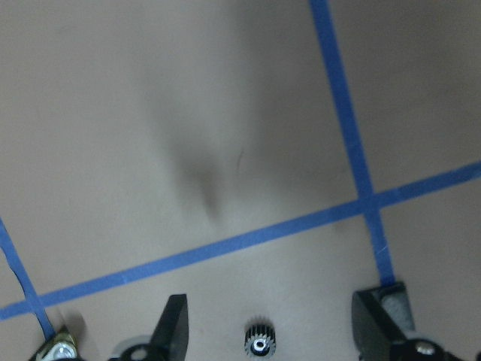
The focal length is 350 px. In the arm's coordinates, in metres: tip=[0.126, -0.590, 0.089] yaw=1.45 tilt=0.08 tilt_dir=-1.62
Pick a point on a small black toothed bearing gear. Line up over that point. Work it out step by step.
Small black toothed bearing gear: pixel (259, 344)
Going straight down, the gripper lands at: (270, 249)
Error right in the image ≈ -0.008 m
Error up in the image ≈ -0.073 m
Image right, in the arm's axes = (cos(yaw), sin(yaw)) = (cos(1.45), sin(1.45)) = (0.121, 0.993)
Image up, in the arm's axes = (-sin(yaw), cos(yaw)) = (-0.993, 0.121)
Move = error right · image right + error up · image up = -0.008 · (0.121, 0.993) + (-0.073) · (-0.993, 0.121) = (0.072, -0.017) m
New position = tip + move = (0.126, -0.590) + (0.072, -0.017) = (0.198, -0.607) m
Distance to move = √(0.072² + (-0.017)²) = 0.074 m
Lined up before the move (within 0.02 m)? 0.074 ≥ 0.02, so no
